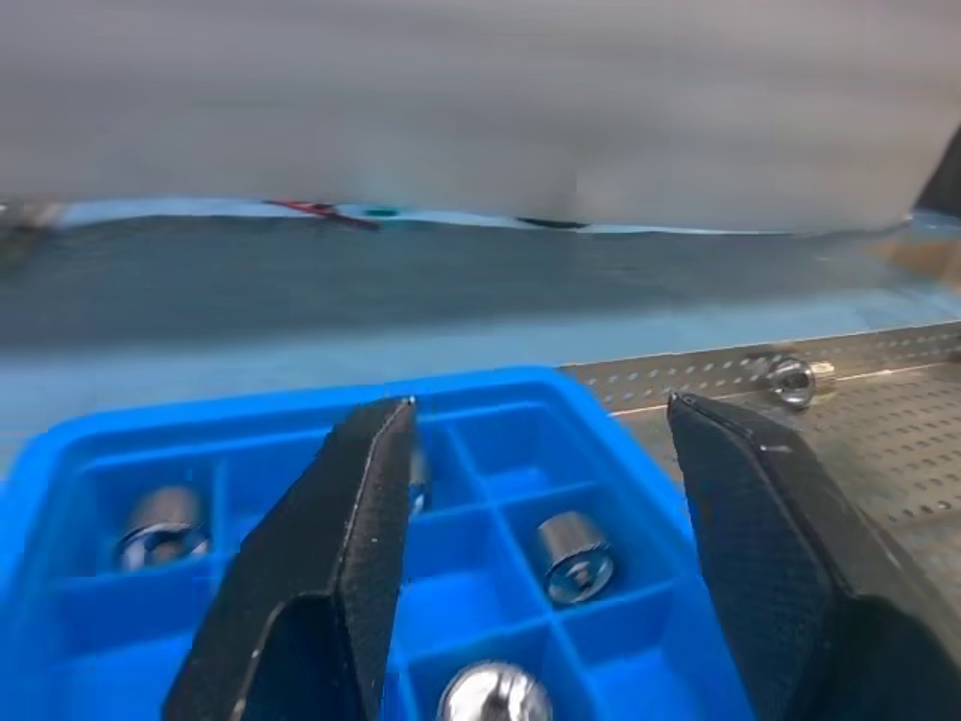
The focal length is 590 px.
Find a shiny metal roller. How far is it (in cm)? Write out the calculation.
Position in the image: (578, 559)
Edges: (543, 564), (610, 548)
Size in the image = √((610 − 543)² + (564 − 548)²) = 69 px
Real size ≈ 2.9 cm
Distance from the camera = focal length × real size ÷ size in the image = 590 × 2.9 ÷ 69 = 24.8 cm
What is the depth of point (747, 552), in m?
0.076
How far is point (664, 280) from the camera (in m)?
0.591
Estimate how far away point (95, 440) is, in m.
0.220
